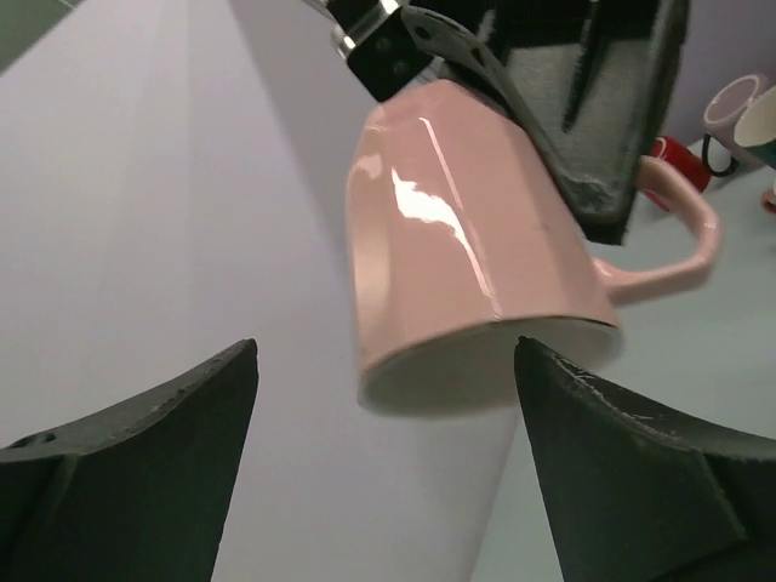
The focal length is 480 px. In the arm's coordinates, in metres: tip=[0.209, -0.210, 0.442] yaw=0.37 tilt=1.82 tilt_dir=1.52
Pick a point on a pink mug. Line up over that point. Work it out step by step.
Pink mug: at (469, 260)
Going straight down, the gripper lands at: (411, 364)
Error right in the image ≈ 0.040 m
Error up in the image ≈ -0.006 m (as if seen from straight overhead; perspective puts the point's pixel above the landing spot)
Image right, in the arm's axes = (cos(yaw), sin(yaw)) = (cos(0.37), sin(0.37)) = (0.932, 0.362)
Image up, in the arm's axes = (-sin(yaw), cos(yaw)) = (-0.362, 0.932)
Move = error right · image right + error up · image up = 0.040 · (0.932, 0.362) + (-0.006) · (-0.362, 0.932) = (0.039, 0.009) m
New position = tip + move = (0.209, -0.210) + (0.039, 0.009) = (0.248, -0.201) m
Length of the move = √(0.039² + 0.009²) = 0.040 m
Already lined up (within 0.02 m)? 0.040 ≥ 0.02, so no
